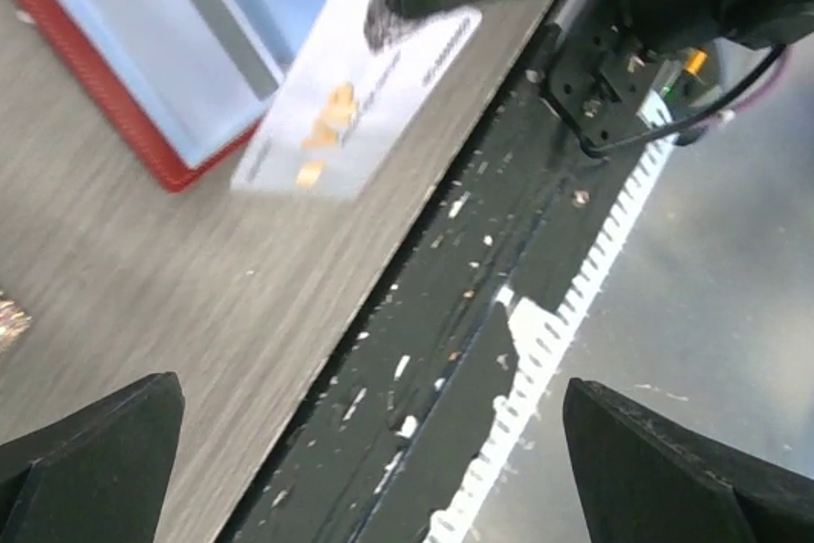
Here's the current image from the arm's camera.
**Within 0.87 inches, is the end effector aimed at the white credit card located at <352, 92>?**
Yes.

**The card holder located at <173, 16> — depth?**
Around 10.9 inches.

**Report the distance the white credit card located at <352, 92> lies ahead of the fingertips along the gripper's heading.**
Roughly 4.2 inches ahead of the tips.

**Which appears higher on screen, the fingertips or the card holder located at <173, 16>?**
In the camera image, the card holder located at <173, 16> appears higher than the fingertips.

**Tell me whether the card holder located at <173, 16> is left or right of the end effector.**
left

